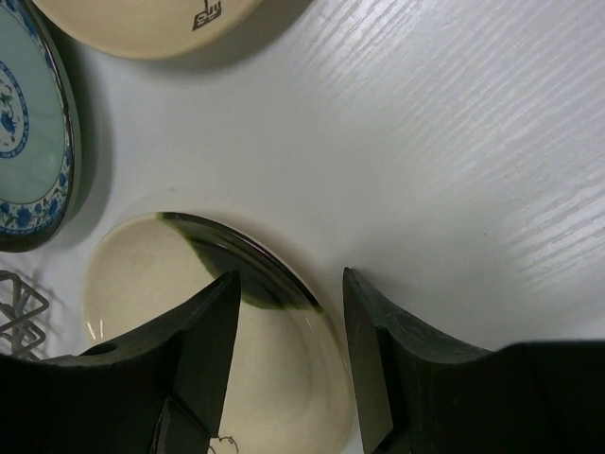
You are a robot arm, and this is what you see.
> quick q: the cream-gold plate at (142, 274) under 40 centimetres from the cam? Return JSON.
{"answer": true}
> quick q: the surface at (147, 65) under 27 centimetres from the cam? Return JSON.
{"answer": true}
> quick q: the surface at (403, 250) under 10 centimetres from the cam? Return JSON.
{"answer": false}
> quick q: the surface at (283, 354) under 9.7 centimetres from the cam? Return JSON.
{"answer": false}
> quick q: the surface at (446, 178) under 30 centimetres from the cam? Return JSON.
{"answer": true}
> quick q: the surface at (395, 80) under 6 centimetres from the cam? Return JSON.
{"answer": false}
